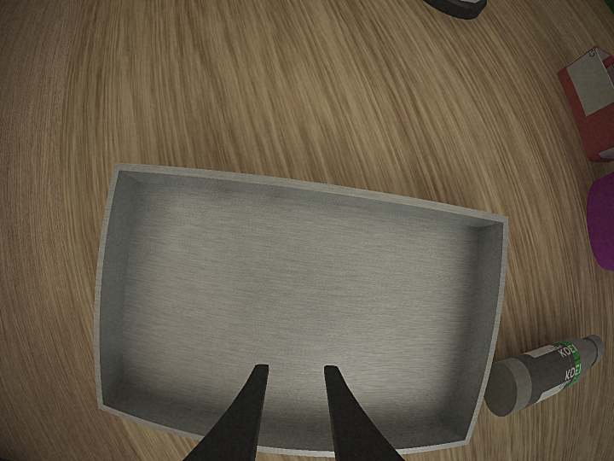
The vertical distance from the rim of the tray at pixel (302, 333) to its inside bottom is 3 centimetres.
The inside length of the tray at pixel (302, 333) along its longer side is 24 centimetres.
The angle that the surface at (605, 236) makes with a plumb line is 6 deg.
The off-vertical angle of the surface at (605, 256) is 7 deg.
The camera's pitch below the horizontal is 83 deg.
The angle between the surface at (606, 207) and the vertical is 5 deg.
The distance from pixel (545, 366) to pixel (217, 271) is 24 centimetres.
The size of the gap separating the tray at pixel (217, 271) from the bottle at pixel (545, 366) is 2 centimetres.
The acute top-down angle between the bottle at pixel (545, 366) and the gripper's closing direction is 2 deg.
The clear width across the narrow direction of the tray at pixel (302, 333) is 15 centimetres.
